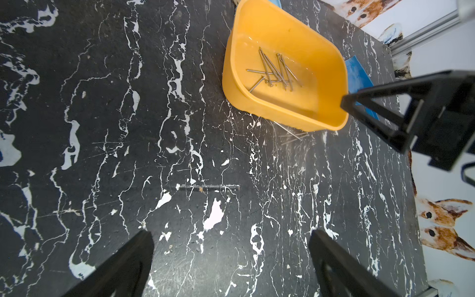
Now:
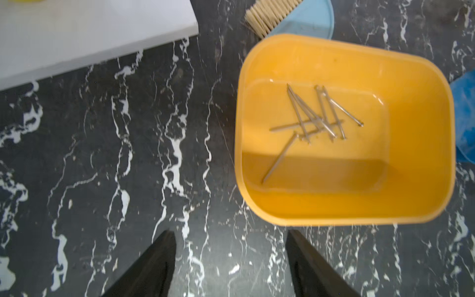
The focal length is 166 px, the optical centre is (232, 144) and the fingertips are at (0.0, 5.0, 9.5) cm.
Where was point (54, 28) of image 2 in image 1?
out of view
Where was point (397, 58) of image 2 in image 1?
[320, 37]
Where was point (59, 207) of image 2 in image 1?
[72, 95]
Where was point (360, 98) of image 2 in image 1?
[301, 70]
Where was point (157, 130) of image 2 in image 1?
[162, 50]
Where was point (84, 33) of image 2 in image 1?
out of view
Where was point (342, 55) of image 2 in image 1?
[292, 26]
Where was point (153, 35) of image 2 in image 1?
out of view
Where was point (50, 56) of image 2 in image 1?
out of view
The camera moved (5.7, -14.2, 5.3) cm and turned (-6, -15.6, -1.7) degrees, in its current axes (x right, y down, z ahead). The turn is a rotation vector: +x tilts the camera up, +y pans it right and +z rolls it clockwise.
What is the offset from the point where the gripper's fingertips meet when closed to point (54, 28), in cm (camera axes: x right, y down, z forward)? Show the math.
Same point in image 1: out of view, so can't triangulate
Depth ≈ 16.3 cm
Right of the camera ≈ -17.5 cm
Down from the camera ≈ -10.7 cm
From the fingertips = (right, down, depth) - fingertips = (-17.5, -10.7, 16.3) - (0.0, 5.0, 9.5) = (-17.5, -15.7, 6.8) cm
Would closing now pinch that exact spot? no
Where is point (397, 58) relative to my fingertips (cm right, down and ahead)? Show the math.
Same point in image 1: (320, 37)
Lens distortion: small, but non-square pixels can throw off triangulation
Depth ≈ 18.2 cm
Right of the camera ≈ 18.3 cm
Down from the camera ≈ -8.9 cm
From the fingertips = (right, down, depth) - fingertips = (18.3, -8.9, 18.2) - (0.0, 5.0, 9.5) = (18.3, -13.9, 8.7) cm
Would closing now pinch that exact spot? no
